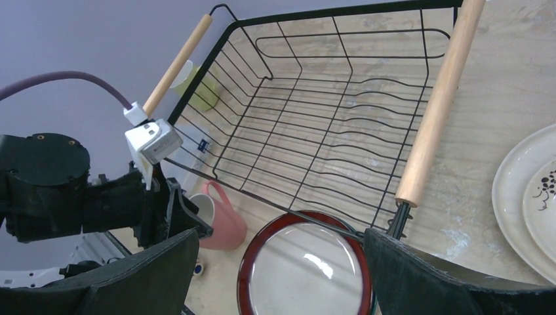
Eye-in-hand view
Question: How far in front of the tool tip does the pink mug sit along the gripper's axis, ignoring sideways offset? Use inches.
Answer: about 7.6 inches

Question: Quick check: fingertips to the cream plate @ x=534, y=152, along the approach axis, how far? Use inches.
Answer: about 6.9 inches

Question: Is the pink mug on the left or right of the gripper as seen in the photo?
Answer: left

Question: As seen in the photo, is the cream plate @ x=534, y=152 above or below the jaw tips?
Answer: above

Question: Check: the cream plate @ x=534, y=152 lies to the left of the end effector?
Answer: no

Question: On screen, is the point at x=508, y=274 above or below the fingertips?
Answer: below

